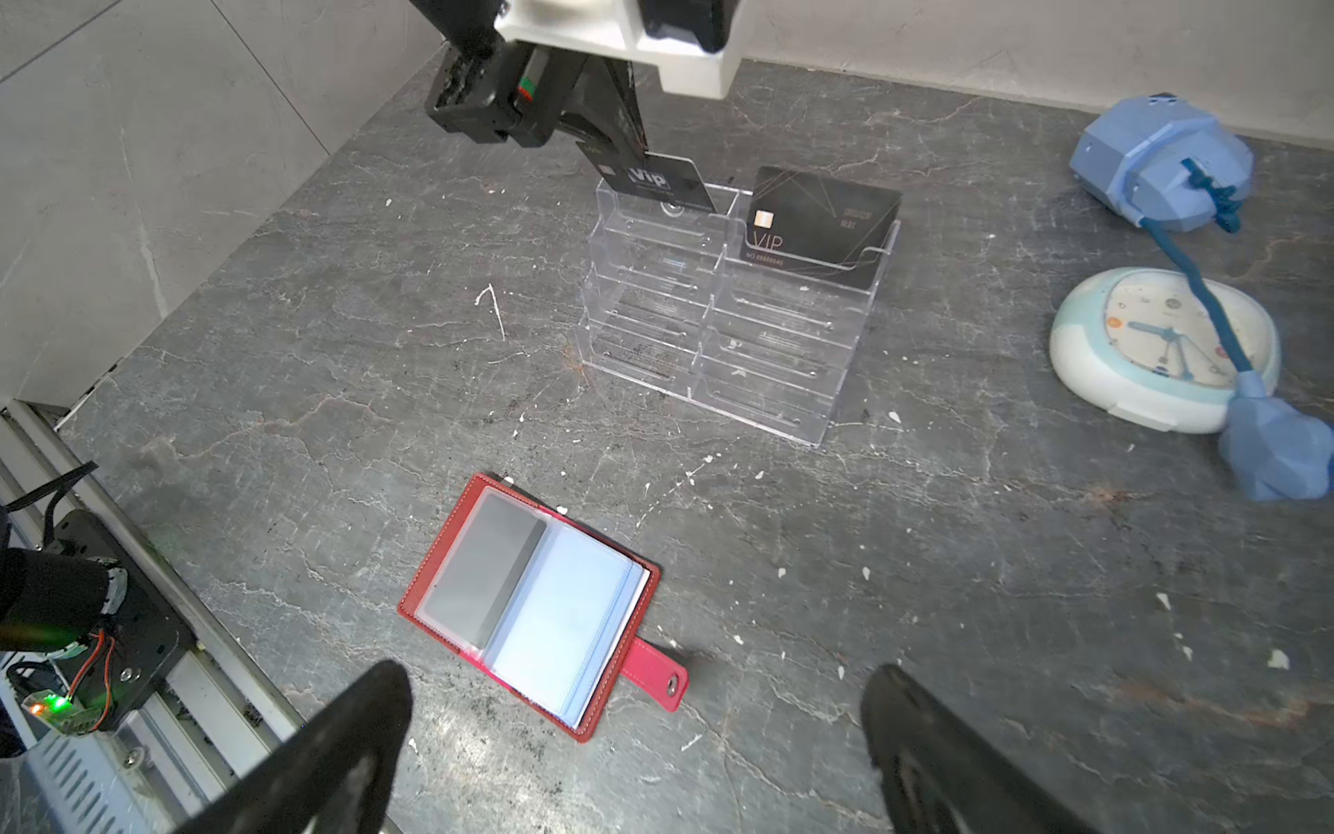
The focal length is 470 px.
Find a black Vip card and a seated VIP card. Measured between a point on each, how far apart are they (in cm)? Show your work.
Black Vip card: pixel (661, 181), depth ≈ 30.6 cm
Seated VIP card: pixel (822, 209), depth ≈ 28.8 cm
Offset in the image plane ≈ 10.2 cm
Depth offset = 30.6 - 28.8 = 1.8 cm
Total distance = √(offset in the image plane² + depth offset²) = √(10.2² + 1.8²) = 10.4 cm
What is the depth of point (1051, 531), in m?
0.282
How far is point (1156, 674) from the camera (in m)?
0.246
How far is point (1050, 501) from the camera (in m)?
0.289
